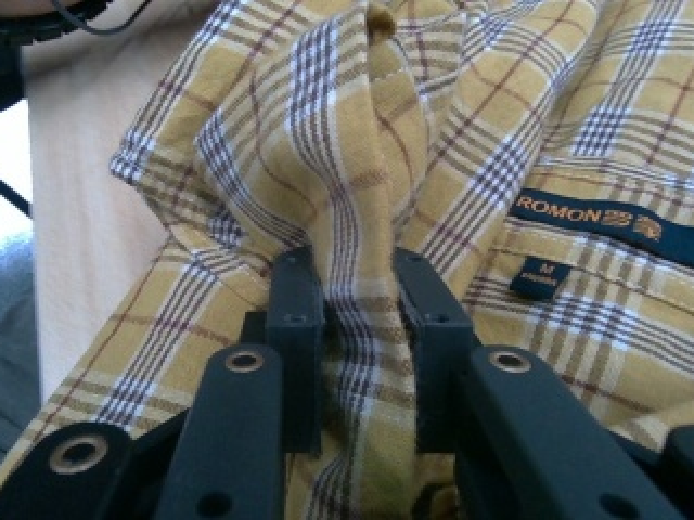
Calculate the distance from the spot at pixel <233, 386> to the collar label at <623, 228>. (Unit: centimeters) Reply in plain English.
A string stretched from the spot at pixel <233, 386> to the collar label at <623, 228> would measure 10.1 centimeters.

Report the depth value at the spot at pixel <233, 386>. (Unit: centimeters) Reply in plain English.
Measured from the camera, the spot at pixel <233, 386> is 6.4 centimeters away.

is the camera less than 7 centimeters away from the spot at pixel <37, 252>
No

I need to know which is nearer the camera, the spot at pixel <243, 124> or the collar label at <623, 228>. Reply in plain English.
Of the two, the spot at pixel <243, 124> and the collar label at <623, 228>, the one nearest the camera is the spot at pixel <243, 124>.

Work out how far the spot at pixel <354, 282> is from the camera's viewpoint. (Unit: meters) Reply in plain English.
From the lens, the spot at pixel <354, 282> is about 0.083 meters away.

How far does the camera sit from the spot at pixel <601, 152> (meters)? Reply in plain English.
The distance between the lens and the spot at pixel <601, 152> is 0.147 meters.

